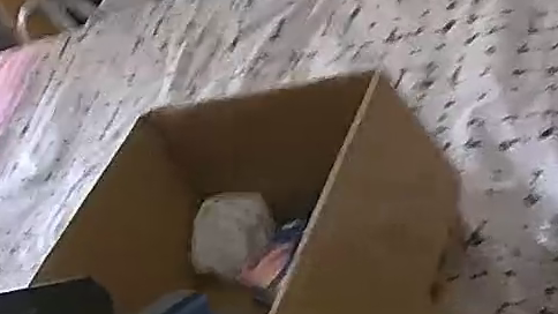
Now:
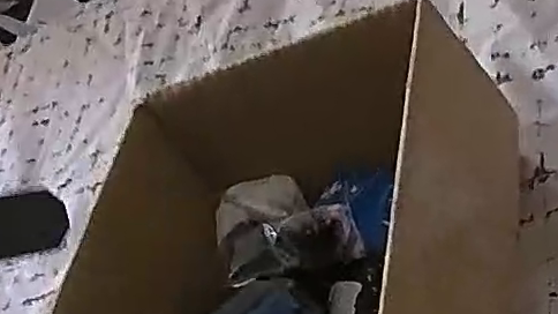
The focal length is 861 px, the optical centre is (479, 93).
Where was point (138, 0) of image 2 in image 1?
[188, 11]
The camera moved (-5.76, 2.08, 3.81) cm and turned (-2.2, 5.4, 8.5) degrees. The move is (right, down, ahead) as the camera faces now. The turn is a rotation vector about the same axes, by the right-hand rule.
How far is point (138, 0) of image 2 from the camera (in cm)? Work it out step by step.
In image 1: (188, 11)
Lens distortion: too large to triangulate
Depth ≈ 65.7 cm
